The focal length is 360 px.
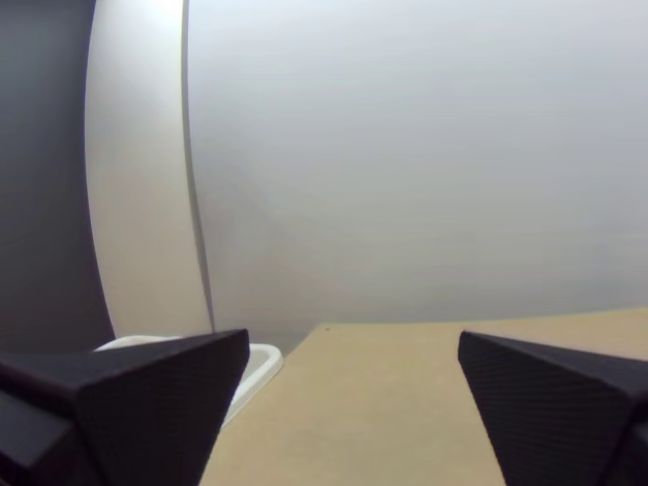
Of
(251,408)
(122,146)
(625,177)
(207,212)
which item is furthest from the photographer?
(122,146)

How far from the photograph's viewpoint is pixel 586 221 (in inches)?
20.98

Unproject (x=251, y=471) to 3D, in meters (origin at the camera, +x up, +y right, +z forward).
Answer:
(-0.178, -0.060, 0.235)

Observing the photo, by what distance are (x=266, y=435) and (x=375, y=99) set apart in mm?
598

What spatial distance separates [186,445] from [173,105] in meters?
0.949

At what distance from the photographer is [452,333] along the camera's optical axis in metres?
0.432

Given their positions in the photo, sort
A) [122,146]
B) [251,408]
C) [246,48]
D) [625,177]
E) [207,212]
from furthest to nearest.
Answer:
1. [122,146]
2. [207,212]
3. [246,48]
4. [625,177]
5. [251,408]

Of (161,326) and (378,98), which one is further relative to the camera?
(161,326)

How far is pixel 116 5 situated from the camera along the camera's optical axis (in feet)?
2.965

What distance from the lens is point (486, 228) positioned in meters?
0.611

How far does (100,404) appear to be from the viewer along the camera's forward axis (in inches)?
1.81

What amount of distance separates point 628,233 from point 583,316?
0.280 m

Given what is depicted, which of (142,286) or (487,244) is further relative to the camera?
(142,286)

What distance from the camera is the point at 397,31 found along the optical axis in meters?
0.603

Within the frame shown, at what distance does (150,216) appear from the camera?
0.933m

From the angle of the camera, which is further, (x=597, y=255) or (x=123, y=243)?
(x=123, y=243)

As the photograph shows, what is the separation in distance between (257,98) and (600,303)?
2.771 feet

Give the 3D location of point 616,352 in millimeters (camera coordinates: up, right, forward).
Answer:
(-121, 321, 282)

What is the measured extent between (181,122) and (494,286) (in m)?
0.827

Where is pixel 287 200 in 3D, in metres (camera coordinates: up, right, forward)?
(0.091, -0.077, 0.754)

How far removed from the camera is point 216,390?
0.278ft

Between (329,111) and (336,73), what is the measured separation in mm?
80

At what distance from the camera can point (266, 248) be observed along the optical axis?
0.795 meters
